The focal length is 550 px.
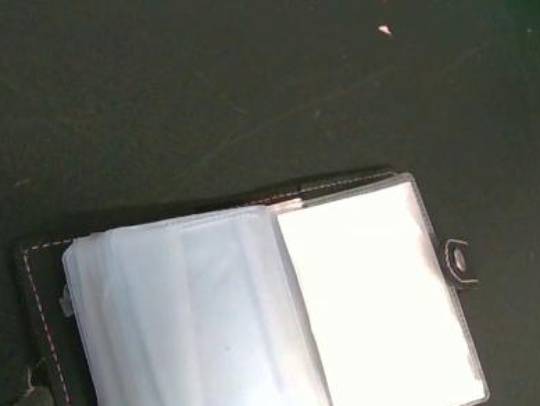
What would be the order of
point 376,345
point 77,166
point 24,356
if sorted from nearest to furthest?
point 24,356
point 77,166
point 376,345

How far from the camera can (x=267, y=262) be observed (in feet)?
0.606

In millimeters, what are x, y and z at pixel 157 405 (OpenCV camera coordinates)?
(-31, 57, 151)

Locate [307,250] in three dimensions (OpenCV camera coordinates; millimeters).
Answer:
(14, 18, 201)

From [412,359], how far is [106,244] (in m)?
0.118

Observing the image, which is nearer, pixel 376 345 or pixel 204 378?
pixel 204 378

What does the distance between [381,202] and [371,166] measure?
0.086 feet

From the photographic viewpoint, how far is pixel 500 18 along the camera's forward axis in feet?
1.026

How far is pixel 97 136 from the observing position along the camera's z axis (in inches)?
7.16

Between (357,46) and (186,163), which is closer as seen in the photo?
(186,163)

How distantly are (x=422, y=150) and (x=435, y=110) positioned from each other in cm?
2.5

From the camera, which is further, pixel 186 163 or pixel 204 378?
pixel 186 163

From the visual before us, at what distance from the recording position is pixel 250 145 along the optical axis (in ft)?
0.685

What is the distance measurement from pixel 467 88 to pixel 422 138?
0.050 meters

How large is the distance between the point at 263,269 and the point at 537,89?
0.741 ft

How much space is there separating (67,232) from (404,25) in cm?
18.9

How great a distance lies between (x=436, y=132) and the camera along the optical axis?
26.2 cm

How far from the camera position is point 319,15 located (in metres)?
0.244

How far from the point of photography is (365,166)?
23.4cm

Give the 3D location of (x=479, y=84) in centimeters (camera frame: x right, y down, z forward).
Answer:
(11.2, -6.3, 28.8)

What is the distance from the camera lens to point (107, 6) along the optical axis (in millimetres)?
196

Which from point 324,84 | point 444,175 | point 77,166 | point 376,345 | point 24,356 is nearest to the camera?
point 24,356

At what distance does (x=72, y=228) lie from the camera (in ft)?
0.559
